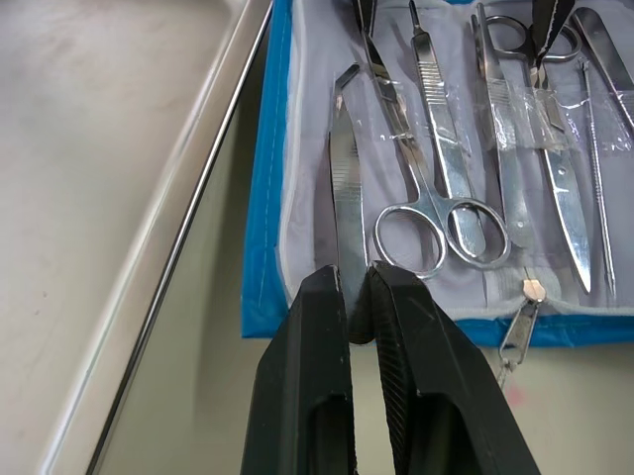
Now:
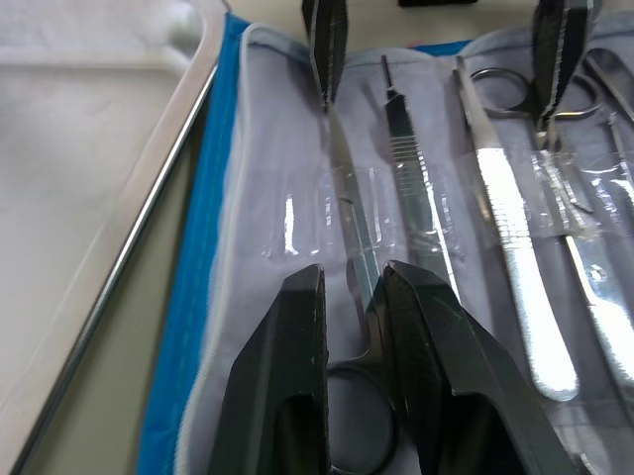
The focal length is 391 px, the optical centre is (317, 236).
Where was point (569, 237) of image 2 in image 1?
[544, 150]
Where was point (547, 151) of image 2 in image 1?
[535, 88]
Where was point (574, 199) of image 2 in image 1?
[551, 122]
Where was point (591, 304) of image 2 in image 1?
[554, 194]
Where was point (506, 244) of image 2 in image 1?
[498, 152]
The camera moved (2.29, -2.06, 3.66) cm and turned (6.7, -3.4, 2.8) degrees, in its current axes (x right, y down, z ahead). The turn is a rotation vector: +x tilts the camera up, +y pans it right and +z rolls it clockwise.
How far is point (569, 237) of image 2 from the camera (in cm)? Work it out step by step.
Match in image 1: (544, 150)
Lens distortion: small
With the camera's turn undone = (544, 150) rotated by (-6.7, 3.4, -2.8) degrees = (568, 183)
Parallax in y = 183 - 237 = -54 px
Pixels from centre = 183 - 236 = -53 px
Depth = (focal length × move down - pixels from centre × move ahead) / parallax = (391 × (-2.06) - (-53) × 3.66) / (-54) = (-805.46 - (-193.98)) / (-54) = -611.48 / (-54) = 11.3 cm
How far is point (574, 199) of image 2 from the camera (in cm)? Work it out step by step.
Match in image 1: (551, 122)
Lens distortion: small
With the camera's turn undone = (551, 122) rotated by (-6.7, 3.4, -2.8) degrees = (571, 155)
Parallax in y = 155 - 199 = -44 px
Pixels from centre = 155 - 236 = -81 px
Depth = (focal length × move down - pixels from centre × move ahead) / parallax = (391 × (-2.06) - (-81) × 3.66) / (-44) = (-805.46 - (-296.46)) / (-44) = -509 / (-44) = 11.6 cm
